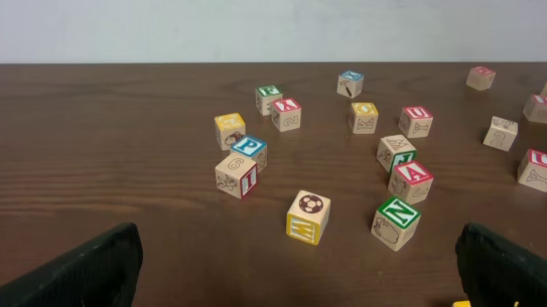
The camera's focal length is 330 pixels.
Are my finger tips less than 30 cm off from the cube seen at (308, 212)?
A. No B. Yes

B. Yes

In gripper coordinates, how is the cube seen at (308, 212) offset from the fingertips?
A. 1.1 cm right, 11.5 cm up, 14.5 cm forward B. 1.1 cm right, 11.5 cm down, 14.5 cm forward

B. 1.1 cm right, 11.5 cm down, 14.5 cm forward

